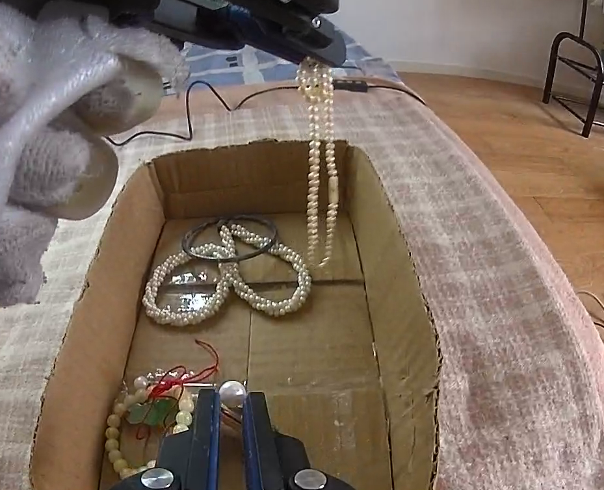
Which object has the greater depth, the cardboard box at pixel column 405, row 260 or point column 206, row 177?

Looking at the cardboard box at pixel column 405, row 260 and point column 206, row 177, the one further back is point column 206, row 177.

Which object has the greater depth, point column 212, row 279 or point column 181, row 208?

Looking at point column 212, row 279 and point column 181, row 208, the one further back is point column 181, row 208.

Which object has the greater depth, point column 373, row 203 or point column 560, row 265?

Looking at point column 373, row 203 and point column 560, row 265, the one further back is point column 560, row 265.

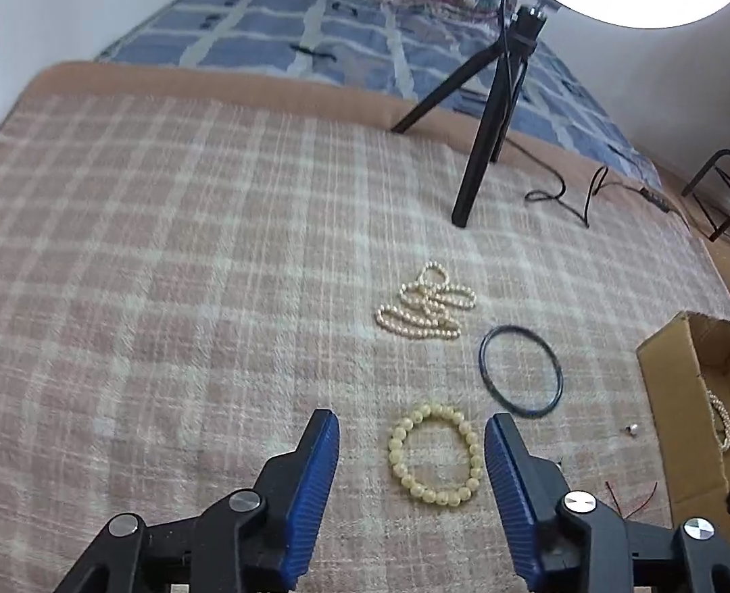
Which object has the greater depth, point column 290, row 339 or point column 151, row 107?

Looking at point column 290, row 339 and point column 151, row 107, the one further back is point column 151, row 107.

Which object has the greater depth, point column 428, row 354 or point column 380, row 423?

Looking at point column 428, row 354 and point column 380, row 423, the one further back is point column 428, row 354.

Which object has the greater depth, point column 283, row 446 or point column 357, row 223?

Looking at point column 283, row 446 and point column 357, row 223, the one further back is point column 357, row 223.

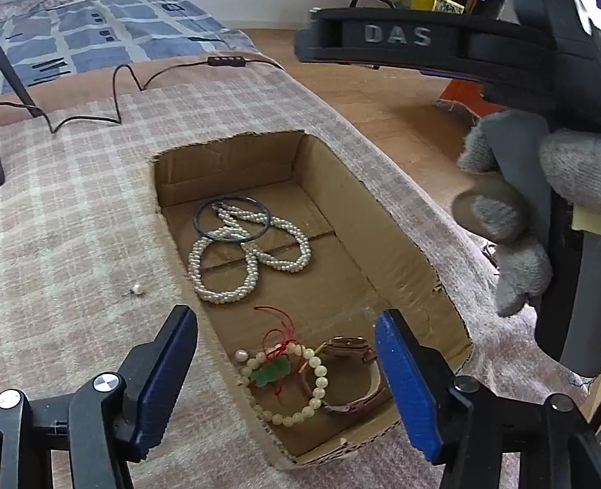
Which object has the greater depth, point column 397, row 116 or the single pearl earring at pixel column 135, row 289?

Looking at point column 397, row 116 and the single pearl earring at pixel column 135, row 289, the one further back is point column 397, row 116.

Which object has the greater depth, point column 84, row 6 or point column 221, row 429?

Looking at point column 84, row 6 and point column 221, row 429, the one further back is point column 84, row 6.

